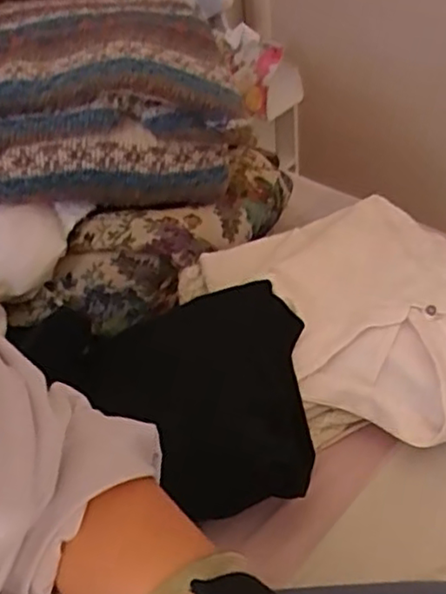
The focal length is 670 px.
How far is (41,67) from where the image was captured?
0.65m

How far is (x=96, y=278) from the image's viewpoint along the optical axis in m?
0.72

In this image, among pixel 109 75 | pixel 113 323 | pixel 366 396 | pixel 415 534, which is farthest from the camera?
pixel 113 323

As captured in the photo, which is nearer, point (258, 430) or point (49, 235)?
point (258, 430)

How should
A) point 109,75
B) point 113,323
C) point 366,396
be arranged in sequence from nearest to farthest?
point 366,396 < point 109,75 < point 113,323

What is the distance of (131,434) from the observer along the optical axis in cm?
36.4

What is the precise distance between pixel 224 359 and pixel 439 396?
0.19 m

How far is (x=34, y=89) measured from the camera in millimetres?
643

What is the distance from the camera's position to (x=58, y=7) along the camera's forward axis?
2.376 ft

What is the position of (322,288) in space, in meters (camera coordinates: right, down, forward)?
(0.094, -0.008, 0.627)

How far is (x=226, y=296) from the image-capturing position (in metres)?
0.63

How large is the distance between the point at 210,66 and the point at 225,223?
0.533ft

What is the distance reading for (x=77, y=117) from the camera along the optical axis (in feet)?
2.14

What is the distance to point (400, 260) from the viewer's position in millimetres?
633

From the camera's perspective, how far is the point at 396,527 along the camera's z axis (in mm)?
532

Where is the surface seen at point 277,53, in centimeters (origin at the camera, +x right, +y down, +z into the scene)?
(9.6, -42.3, 116.8)

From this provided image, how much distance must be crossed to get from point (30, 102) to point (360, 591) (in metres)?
0.51

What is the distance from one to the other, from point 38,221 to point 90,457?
0.40 meters

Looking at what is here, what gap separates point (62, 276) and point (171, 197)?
0.15 meters

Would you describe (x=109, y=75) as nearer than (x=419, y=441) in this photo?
No

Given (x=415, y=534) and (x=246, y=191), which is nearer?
(x=415, y=534)

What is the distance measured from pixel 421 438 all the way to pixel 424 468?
26 millimetres

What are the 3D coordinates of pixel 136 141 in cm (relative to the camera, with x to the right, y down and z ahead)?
(-8.5, -15.3, 67.1)
